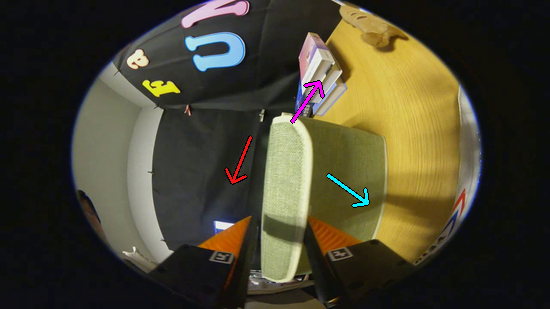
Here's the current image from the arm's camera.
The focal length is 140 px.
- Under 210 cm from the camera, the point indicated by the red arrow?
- yes
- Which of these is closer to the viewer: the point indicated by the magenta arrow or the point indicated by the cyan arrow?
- the point indicated by the cyan arrow
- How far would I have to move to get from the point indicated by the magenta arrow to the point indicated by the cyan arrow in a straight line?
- 30.4 cm
